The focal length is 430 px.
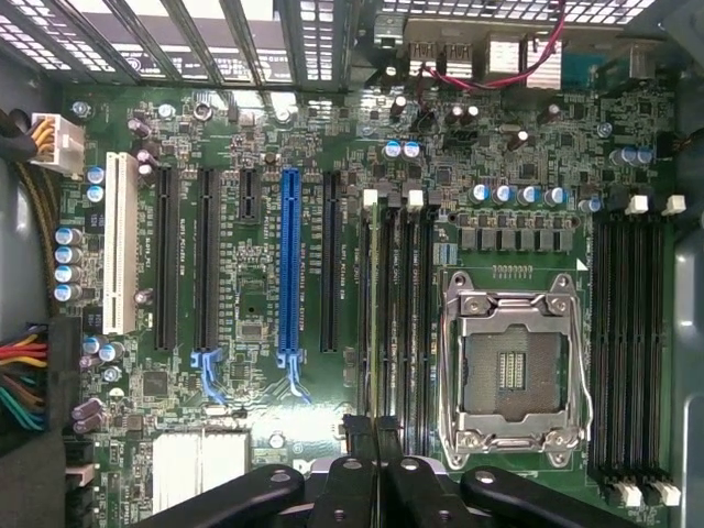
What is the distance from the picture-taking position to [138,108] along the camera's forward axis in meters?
0.217

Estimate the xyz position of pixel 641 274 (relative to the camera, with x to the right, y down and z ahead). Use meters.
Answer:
(0.156, 0.003, 0.230)

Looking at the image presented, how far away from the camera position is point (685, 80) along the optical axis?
23.0 cm

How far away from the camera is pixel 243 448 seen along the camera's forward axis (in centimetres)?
21.4

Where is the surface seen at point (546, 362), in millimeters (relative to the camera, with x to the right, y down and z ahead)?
(103, 49, 227)

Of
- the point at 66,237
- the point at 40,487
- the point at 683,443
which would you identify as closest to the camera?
the point at 40,487

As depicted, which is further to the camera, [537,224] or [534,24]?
[537,224]

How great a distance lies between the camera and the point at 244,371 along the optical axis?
0.722 feet

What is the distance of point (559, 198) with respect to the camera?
222 mm

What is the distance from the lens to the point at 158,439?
0.692 feet

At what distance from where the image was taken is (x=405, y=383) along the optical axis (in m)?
0.223

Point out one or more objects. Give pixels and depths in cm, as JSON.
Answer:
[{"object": "ram", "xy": [374, 319], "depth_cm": 22.1}, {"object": "CPU socket", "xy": [513, 369], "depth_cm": 22.6}]

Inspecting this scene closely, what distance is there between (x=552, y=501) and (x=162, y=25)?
0.197 metres

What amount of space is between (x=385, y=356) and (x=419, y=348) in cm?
1.8

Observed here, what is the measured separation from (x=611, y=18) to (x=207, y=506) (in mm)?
235

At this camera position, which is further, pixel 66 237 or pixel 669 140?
pixel 669 140

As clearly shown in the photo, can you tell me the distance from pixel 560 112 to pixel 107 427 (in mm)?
287

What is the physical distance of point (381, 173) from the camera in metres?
0.224
